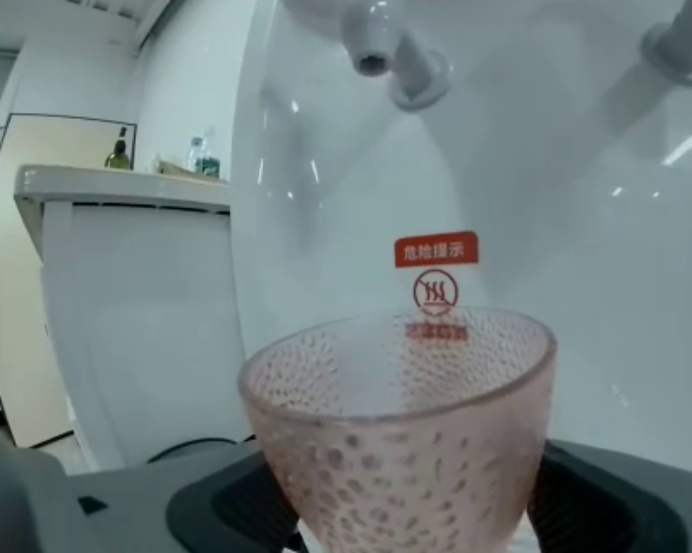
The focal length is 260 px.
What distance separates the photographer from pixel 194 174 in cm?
55.1

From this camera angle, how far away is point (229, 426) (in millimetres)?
575

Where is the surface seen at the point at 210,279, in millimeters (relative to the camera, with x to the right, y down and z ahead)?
(-318, 1, 602)

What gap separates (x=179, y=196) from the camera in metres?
0.498

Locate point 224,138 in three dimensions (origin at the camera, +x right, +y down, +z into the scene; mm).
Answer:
(-353, -387, 699)

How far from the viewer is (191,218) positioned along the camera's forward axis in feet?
1.863

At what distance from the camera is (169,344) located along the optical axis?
51.1cm

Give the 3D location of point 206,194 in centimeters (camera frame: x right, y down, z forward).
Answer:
(-30.0, -17.6, 54.6)

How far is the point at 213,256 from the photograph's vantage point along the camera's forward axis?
61.2cm

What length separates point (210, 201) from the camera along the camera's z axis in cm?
55.6

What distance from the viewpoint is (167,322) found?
516mm

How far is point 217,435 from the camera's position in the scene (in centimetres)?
54.2
